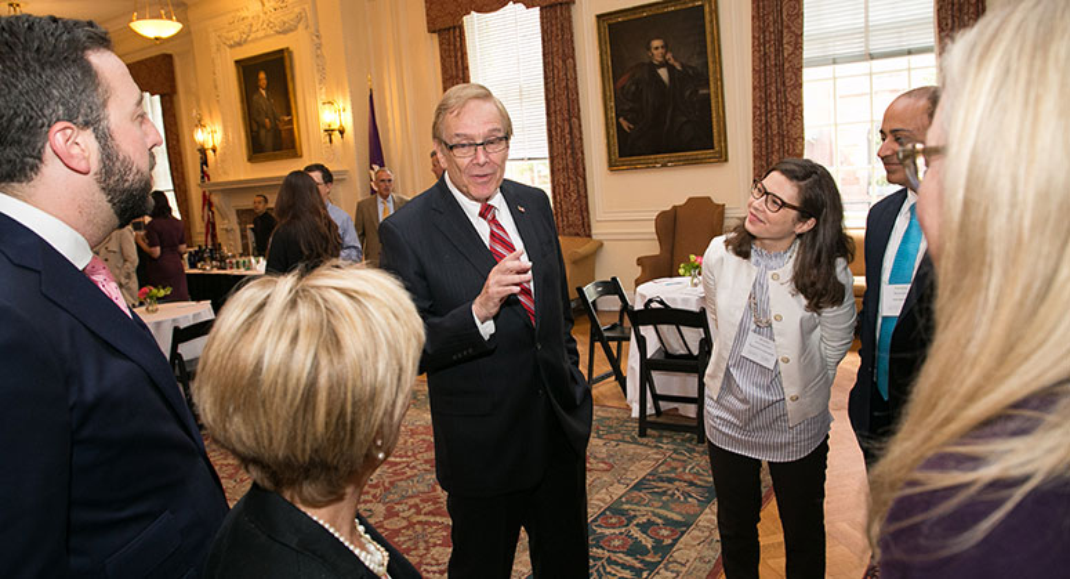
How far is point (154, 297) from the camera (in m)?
5.326
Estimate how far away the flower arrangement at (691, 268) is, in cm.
492.2
